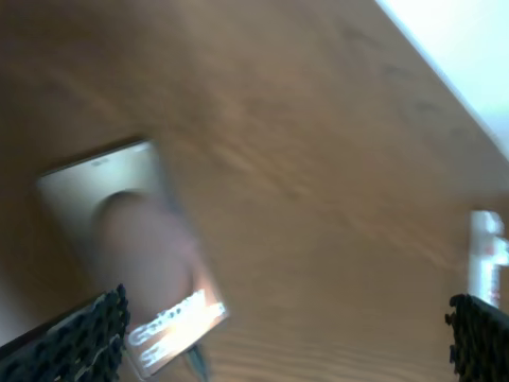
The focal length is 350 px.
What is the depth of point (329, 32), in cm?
43.6
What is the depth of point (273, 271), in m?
0.345
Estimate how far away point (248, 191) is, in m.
0.332
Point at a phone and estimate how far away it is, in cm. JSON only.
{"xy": [107, 194], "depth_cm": 23.9}
